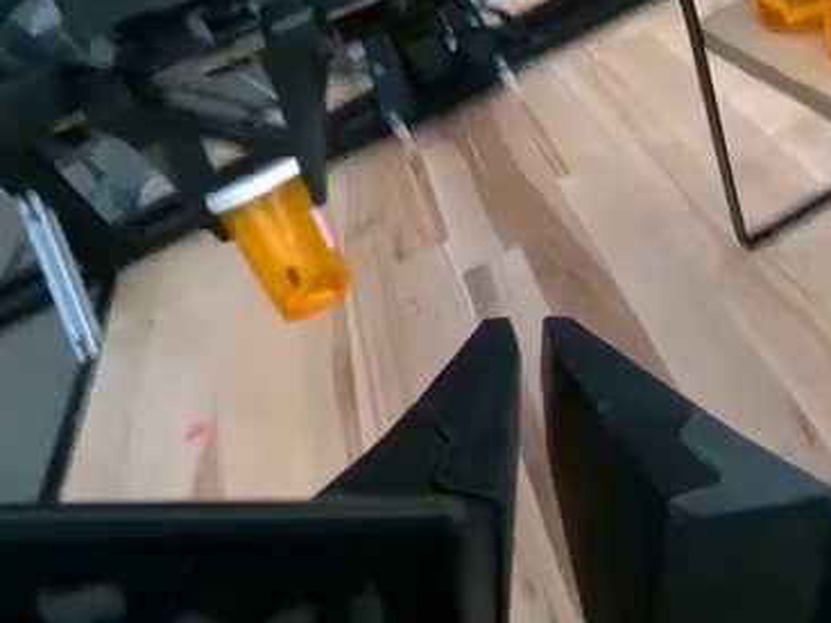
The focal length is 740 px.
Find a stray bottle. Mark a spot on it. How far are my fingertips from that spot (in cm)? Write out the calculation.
Where the fingertips would meet: pixel (539, 345), depth ≈ 10.9 cm
Stray bottle: pixel (263, 207), depth ≈ 35.1 cm
Forward = object depth − fingertip depth = 35.1 − 10.9 = 24.2 cm
Right of the fingertips ≈ -10.8 cm
Down from the fingertips ≈ -2.5 cm
Total distance = √(forward² + right² + down²) = √(24.2² + (-10.8)² + (-2.5)²) = 26.6 cm
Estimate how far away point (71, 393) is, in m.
0.581
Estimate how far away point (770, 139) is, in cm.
47.3
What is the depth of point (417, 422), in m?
0.071
